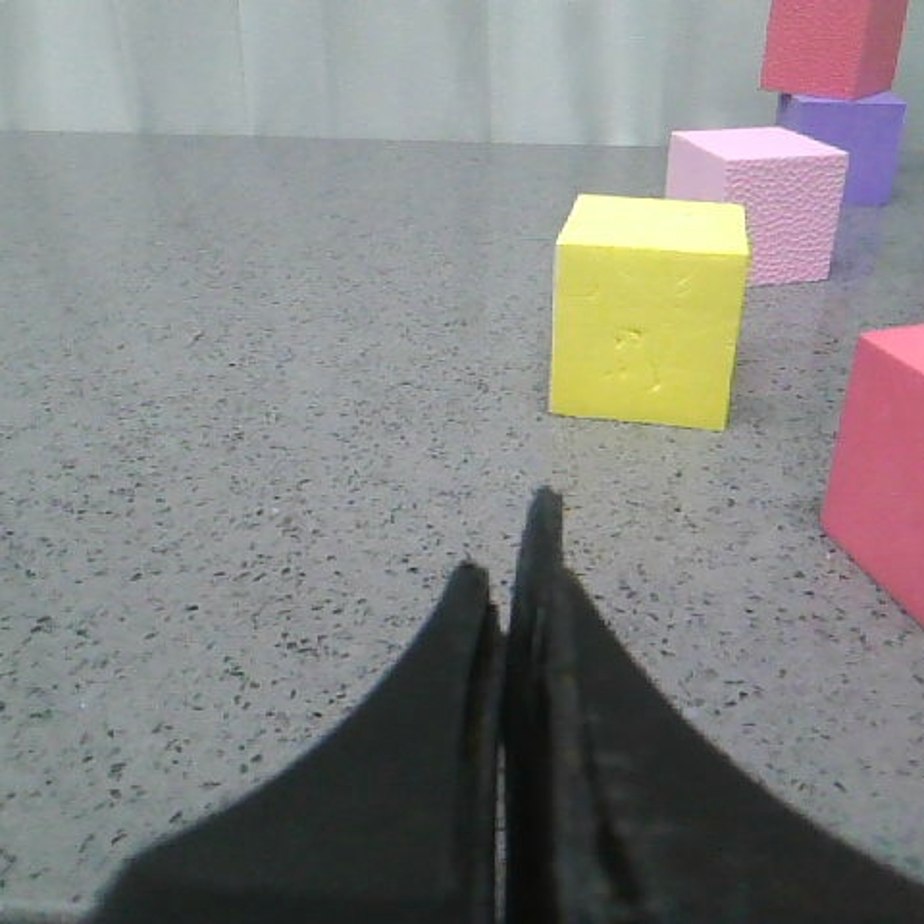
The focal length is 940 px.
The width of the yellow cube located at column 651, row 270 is 2.4 in.
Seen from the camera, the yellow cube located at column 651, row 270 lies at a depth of 11.7 in.
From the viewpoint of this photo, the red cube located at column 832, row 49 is 21.5 in away.
